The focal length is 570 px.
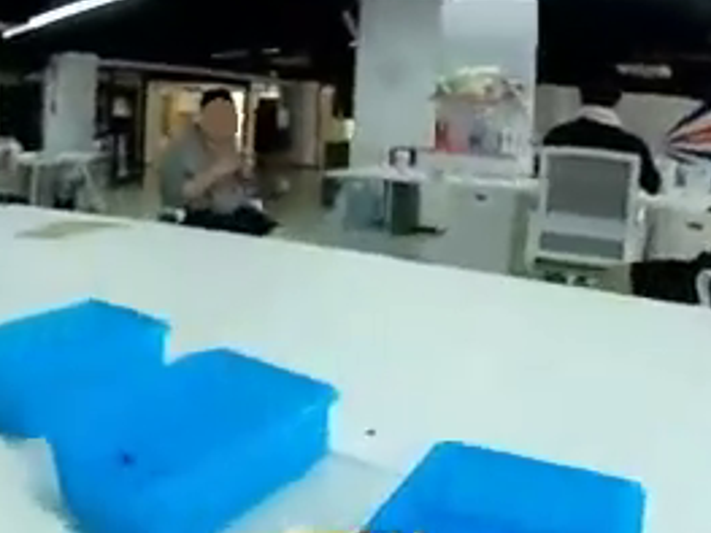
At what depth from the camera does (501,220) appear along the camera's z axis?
3.043 metres

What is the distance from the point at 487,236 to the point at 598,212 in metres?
0.839

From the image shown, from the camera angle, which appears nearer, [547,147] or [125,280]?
[125,280]

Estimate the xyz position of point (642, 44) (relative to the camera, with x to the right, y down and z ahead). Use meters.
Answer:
(2.557, -1.990, 4.418)

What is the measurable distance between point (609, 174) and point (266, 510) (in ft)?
7.498

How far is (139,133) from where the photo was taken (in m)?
4.592

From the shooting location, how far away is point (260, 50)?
14.978 feet

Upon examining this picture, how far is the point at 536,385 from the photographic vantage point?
531mm

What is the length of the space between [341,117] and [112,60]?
210.0cm

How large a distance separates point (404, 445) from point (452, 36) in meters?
3.945

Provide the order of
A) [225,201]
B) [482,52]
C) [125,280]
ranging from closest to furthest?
[125,280] < [225,201] < [482,52]

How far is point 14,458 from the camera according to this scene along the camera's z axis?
0.348 m

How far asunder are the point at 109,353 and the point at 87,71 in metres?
4.920

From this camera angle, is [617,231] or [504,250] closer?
[617,231]

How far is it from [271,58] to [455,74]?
5.364ft

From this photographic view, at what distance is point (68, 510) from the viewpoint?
0.306 metres

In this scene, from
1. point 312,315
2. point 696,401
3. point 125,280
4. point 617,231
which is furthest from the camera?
point 617,231

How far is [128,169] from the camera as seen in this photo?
4.645 meters

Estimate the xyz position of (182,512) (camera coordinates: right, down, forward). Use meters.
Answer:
(-0.092, 0.131, 0.277)

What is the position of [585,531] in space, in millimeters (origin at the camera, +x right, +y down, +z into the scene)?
(129, 149, 281)

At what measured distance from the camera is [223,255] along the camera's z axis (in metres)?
1.052

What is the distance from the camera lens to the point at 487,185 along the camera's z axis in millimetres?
3058
